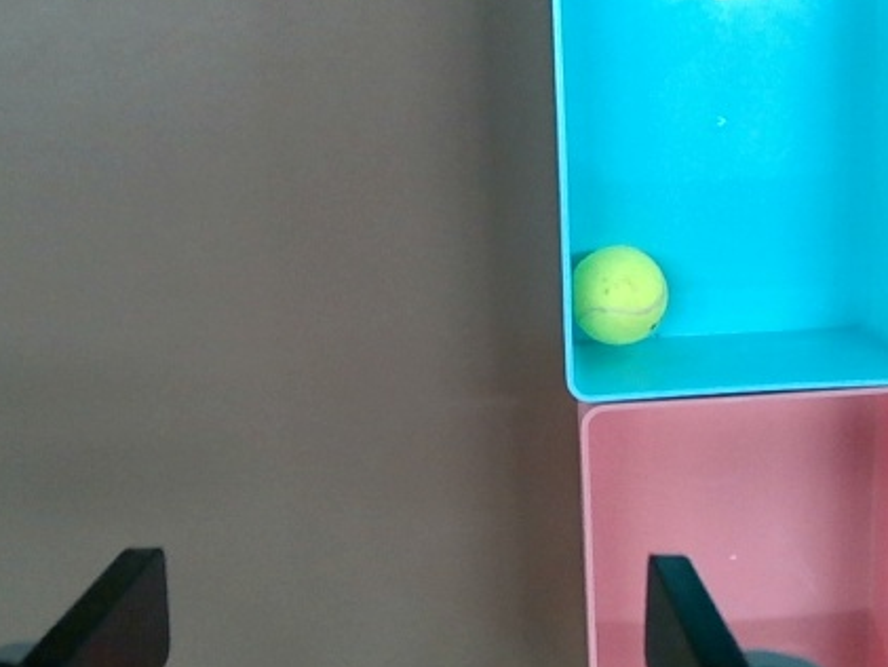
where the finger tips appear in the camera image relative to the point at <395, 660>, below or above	above
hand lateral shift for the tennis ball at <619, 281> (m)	right: 0.112
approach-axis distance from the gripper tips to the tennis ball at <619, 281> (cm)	36.4
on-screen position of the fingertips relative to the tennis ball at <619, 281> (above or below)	below
